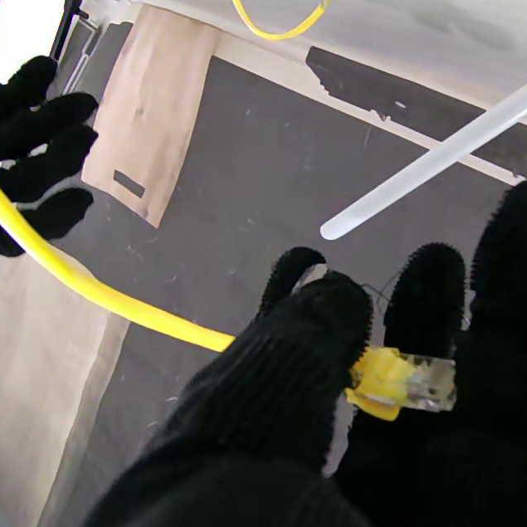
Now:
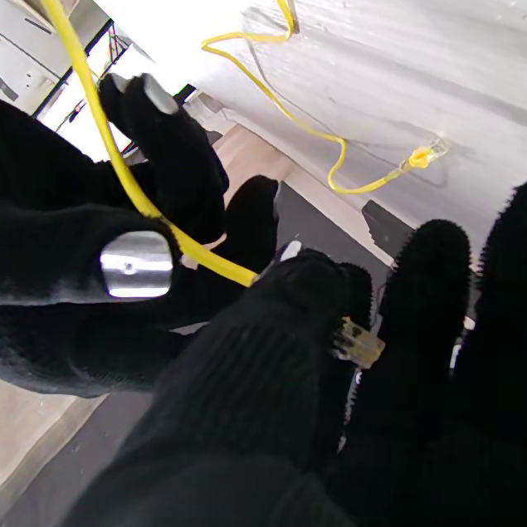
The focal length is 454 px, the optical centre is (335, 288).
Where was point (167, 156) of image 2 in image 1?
moved
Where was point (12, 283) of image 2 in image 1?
moved
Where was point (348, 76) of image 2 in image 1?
out of view
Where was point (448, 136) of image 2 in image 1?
out of view
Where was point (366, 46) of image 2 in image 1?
out of view
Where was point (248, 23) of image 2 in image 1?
out of view
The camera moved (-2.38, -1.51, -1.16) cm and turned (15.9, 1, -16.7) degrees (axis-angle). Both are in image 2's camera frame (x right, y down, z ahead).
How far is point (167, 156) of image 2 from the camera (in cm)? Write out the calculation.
In image 1: it moved, so can't triangulate
Estimated depth ≈ 17.0 cm
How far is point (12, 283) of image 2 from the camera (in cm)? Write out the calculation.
In image 1: it moved, so can't triangulate
Estimated depth ≈ 9.7 cm
